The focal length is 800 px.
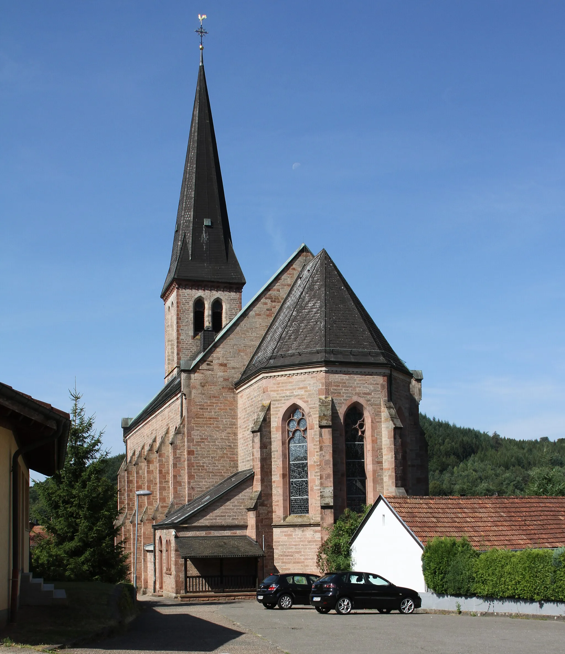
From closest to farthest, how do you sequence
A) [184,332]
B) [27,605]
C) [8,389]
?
[8,389], [27,605], [184,332]

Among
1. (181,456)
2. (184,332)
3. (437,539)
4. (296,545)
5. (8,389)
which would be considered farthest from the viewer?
(184,332)

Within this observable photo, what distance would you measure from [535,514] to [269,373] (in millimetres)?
11130

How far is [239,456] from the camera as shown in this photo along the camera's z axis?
3441 cm

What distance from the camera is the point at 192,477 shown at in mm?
33812

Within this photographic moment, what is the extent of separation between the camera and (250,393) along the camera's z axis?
3291 cm

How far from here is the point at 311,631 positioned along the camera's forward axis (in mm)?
15977

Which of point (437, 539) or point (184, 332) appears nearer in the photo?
point (437, 539)

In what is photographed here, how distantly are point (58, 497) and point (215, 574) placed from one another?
653 cm

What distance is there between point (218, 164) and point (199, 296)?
28.5 feet

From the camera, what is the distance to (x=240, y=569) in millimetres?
29500

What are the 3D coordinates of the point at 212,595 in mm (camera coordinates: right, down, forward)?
(-2519, 9664, 28875)

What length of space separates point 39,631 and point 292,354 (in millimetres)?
19374

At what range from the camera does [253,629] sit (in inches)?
642

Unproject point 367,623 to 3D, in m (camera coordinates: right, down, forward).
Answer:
(1.86, 6.45, 17.42)

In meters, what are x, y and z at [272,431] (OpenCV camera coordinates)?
(-0.36, 3.94, 30.33)

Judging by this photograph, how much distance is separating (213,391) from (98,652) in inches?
938

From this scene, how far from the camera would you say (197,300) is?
46.4 meters

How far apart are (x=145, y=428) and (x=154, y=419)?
318 centimetres

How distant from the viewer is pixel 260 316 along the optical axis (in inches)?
1430

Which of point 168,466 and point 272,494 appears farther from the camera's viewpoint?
point 168,466

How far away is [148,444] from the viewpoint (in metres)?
44.7

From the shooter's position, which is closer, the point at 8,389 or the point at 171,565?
the point at 8,389
